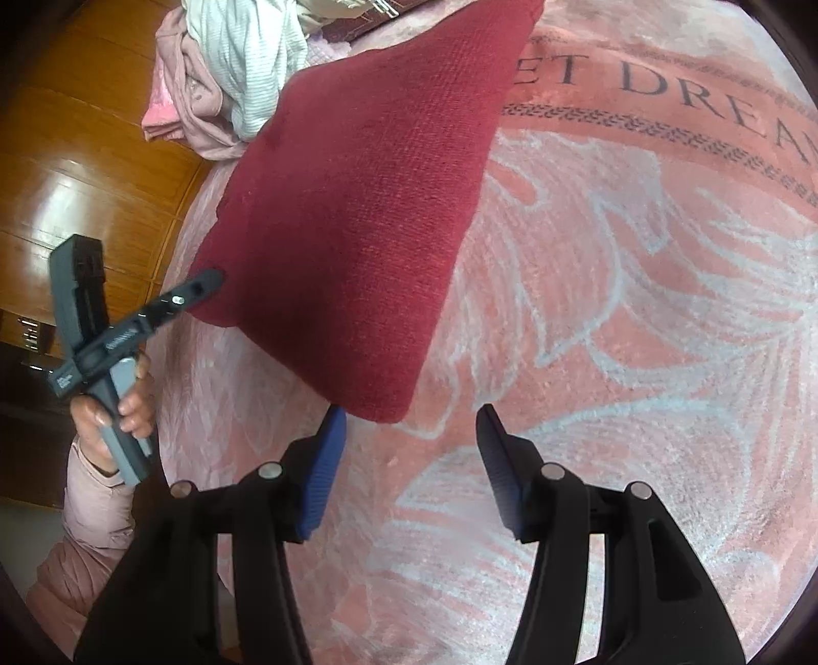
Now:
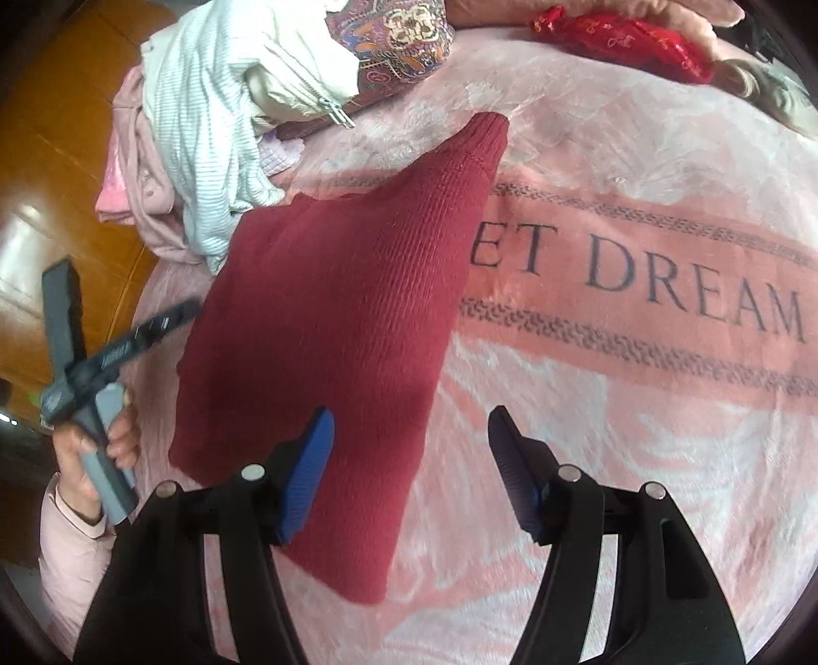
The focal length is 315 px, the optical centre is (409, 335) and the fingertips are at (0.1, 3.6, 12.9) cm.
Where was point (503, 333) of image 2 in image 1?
[544, 123]
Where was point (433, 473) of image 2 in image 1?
[477, 254]
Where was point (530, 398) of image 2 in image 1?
[578, 169]
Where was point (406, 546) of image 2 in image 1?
[440, 350]
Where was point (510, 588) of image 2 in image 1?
[575, 406]
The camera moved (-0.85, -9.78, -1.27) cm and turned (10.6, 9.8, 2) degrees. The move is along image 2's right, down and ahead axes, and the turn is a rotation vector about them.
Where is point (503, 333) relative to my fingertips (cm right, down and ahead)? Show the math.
In image 1: (544, 123)
Lens distortion: too large to triangulate
Estimated depth ≈ 18.8 cm
Right of the camera ≈ 5.8 cm
Down from the camera ≈ -0.2 cm
From the fingertips = (right, down, depth) − fingertips = (5.8, -0.2, 18.8) − (0.1, 3.6, 12.9) = (5.7, -3.8, 5.9) cm
If I closed now, would that point be between the fingertips? no
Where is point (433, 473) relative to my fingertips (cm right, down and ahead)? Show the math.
In image 1: (477, 254)
Lens distortion: too large to triangulate
Estimated depth ≈ 18.0 cm
Right of the camera ≈ 1.5 cm
Down from the camera ≈ 8.4 cm
From the fingertips = (right, down, depth) − fingertips = (1.5, 8.4, 18.0) − (0.1, 3.6, 12.9) = (1.4, 4.8, 5.1) cm
If I closed now, would that point be between the fingertips? no
